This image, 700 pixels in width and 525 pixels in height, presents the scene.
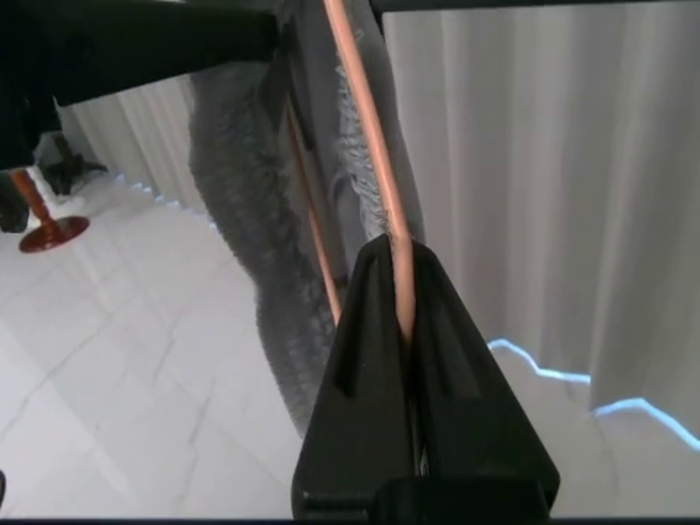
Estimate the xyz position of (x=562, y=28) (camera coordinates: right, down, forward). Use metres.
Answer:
(0.411, -0.454, 0.896)

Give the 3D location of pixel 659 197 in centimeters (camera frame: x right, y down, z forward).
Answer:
(62.7, -13.1, 93.4)

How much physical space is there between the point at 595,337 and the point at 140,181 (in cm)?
282.7

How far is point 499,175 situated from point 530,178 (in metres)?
0.092

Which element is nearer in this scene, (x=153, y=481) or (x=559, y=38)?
(x=559, y=38)

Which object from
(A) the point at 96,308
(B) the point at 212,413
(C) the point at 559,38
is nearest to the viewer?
(C) the point at 559,38

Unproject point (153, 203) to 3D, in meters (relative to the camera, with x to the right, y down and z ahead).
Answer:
(-1.198, -0.361, 2.865)

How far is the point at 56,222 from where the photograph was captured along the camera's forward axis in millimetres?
2784

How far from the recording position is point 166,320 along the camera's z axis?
1.917m

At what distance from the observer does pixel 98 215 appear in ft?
9.380

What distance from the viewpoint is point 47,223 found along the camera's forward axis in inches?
106.80

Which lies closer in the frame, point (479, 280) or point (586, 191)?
point (586, 191)

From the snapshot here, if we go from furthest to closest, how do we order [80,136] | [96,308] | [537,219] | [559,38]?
[80,136] > [96,308] > [537,219] > [559,38]

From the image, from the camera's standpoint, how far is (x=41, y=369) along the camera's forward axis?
5.862ft

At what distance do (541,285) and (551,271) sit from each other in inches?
2.55

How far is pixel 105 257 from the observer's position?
2.423m

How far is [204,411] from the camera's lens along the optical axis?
149.3cm

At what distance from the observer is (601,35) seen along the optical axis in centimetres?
85.7

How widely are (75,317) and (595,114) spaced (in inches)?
82.09

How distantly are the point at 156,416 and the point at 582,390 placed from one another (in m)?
1.305

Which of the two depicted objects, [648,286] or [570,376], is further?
[570,376]

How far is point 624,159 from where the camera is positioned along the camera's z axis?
0.943 metres

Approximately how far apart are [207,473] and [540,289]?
1.057m
